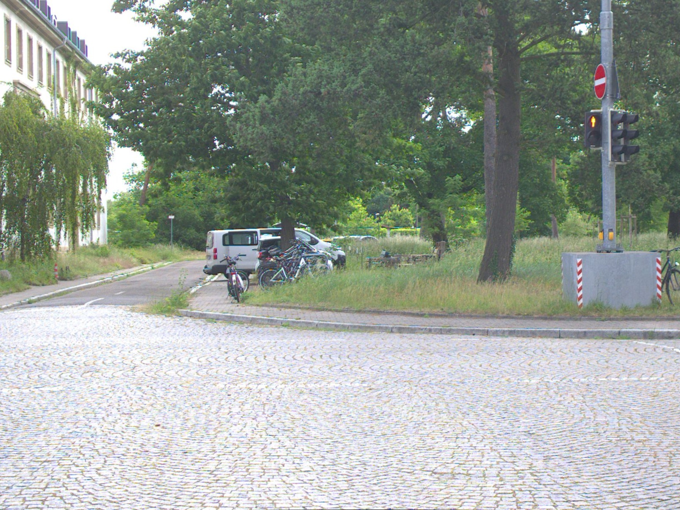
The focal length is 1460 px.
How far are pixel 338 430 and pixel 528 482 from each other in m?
2.57

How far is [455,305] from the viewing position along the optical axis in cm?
2593

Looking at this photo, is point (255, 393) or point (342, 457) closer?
point (342, 457)

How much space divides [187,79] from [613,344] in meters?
27.4

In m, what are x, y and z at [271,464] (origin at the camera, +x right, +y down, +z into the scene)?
(-0.45, 1.36, 9.53)

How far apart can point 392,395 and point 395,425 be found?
7.20ft

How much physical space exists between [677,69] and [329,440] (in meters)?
23.5

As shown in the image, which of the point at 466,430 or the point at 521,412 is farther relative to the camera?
the point at 521,412

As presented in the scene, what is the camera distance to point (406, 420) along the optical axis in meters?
11.7

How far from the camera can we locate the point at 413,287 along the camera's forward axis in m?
31.6

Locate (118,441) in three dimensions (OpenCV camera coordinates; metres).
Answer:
(-1.59, 1.34, 10.54)

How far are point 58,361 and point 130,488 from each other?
896 cm

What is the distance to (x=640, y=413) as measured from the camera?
478 inches

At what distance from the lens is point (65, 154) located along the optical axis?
54264mm

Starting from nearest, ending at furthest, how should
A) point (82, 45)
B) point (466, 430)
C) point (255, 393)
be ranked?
point (466, 430), point (255, 393), point (82, 45)

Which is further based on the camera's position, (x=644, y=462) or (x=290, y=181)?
(x=290, y=181)

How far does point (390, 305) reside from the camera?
26.9m

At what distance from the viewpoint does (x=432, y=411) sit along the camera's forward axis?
40.7ft

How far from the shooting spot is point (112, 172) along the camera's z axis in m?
55.2

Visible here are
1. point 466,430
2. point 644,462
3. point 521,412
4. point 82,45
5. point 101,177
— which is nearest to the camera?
point 644,462

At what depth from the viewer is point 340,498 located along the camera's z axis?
845 cm

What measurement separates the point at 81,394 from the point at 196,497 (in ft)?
18.7

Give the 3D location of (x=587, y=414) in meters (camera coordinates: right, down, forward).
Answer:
(2.06, 1.32, 12.10)
